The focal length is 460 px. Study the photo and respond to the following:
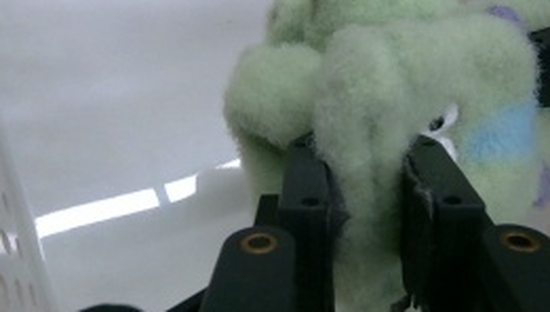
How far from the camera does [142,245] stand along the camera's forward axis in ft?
0.597

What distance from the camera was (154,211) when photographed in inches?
7.37

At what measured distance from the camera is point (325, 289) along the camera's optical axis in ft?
0.257

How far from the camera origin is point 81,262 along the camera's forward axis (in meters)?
0.175

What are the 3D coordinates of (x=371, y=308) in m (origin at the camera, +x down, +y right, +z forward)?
(0.031, 0.020, 0.091)

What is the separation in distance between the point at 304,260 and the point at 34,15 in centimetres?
18.0

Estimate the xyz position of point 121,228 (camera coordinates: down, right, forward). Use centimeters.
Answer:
(2.7, -5.8, 18.2)

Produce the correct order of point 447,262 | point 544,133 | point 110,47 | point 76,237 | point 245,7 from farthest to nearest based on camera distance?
point 245,7
point 110,47
point 76,237
point 544,133
point 447,262

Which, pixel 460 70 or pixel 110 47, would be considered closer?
pixel 460 70

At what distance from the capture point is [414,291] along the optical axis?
0.262 feet

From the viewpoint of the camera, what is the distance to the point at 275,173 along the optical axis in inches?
4.04

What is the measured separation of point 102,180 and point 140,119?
1.16 inches

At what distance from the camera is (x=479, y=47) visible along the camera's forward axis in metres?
0.087

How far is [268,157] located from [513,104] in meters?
0.054

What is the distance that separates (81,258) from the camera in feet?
0.575

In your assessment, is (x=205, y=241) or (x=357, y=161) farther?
(x=205, y=241)

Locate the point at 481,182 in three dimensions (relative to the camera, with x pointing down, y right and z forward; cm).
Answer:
(0.6, 4.5, 9.4)

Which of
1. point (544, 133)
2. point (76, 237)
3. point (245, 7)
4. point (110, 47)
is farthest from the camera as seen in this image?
point (245, 7)

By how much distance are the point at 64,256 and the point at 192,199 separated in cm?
5.0

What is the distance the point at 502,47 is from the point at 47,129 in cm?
16.7

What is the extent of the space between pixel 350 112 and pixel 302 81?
0.015 metres

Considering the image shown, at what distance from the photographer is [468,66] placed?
0.087 meters
